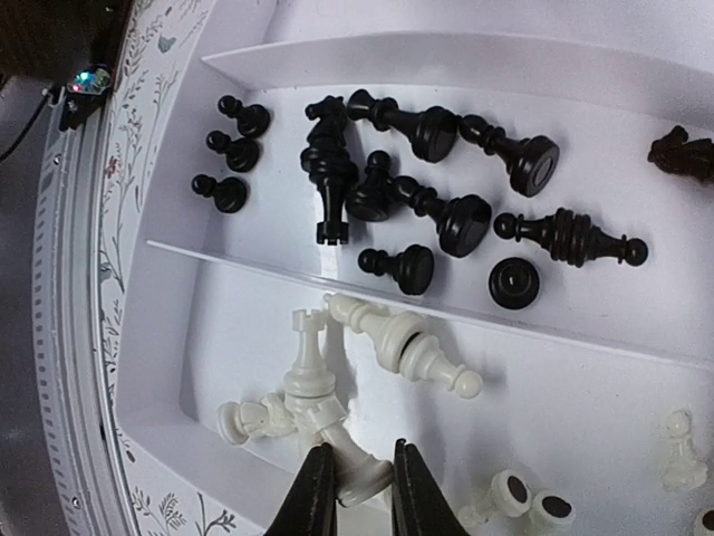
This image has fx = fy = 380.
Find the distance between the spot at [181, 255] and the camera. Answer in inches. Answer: Approx. 5.9 in.
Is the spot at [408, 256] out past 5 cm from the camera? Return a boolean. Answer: True
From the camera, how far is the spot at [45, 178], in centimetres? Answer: Approx. 25.6 cm.
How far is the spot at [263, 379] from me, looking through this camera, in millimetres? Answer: Approx. 143 mm.
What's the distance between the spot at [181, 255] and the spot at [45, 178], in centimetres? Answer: Approx. 24.5 cm.
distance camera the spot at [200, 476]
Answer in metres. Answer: Approx. 0.115 m.
